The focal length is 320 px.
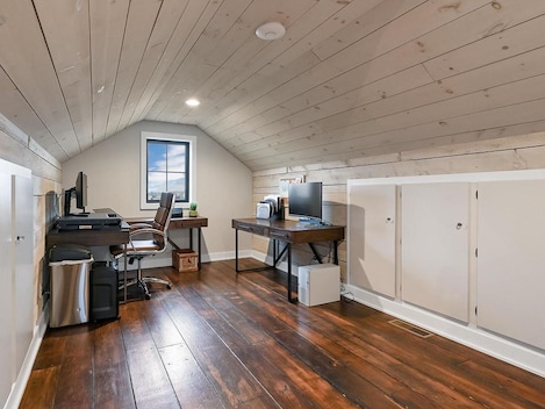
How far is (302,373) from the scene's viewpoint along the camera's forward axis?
2.11 metres

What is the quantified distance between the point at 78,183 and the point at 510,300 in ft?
12.0

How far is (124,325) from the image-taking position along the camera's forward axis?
2.67 meters

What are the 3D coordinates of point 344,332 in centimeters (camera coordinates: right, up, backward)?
(57, -104, -275)

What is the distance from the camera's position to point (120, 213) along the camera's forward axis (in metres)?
4.52

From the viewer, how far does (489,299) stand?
2.53 m

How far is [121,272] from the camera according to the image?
4.41m

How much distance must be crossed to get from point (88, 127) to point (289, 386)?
268 centimetres

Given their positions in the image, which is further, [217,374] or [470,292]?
[470,292]

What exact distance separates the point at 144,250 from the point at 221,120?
191 cm

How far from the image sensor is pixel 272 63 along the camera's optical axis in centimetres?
244

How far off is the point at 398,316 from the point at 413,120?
1766 mm

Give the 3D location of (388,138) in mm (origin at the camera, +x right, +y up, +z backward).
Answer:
(995, 578, -2935)

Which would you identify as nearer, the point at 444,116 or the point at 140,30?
the point at 140,30

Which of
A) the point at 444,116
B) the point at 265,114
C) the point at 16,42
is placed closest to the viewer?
the point at 16,42

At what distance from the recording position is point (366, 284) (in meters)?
3.44

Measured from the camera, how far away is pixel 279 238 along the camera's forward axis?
3.50 metres

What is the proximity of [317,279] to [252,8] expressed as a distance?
2.51 metres

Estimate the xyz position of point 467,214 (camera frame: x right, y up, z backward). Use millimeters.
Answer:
(1451, -69, -2624)

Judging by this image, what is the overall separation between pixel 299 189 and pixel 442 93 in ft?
6.51

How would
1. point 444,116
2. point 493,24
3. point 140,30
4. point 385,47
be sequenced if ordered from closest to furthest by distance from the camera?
point 140,30, point 493,24, point 385,47, point 444,116

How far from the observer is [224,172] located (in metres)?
5.26

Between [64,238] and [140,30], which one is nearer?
[140,30]
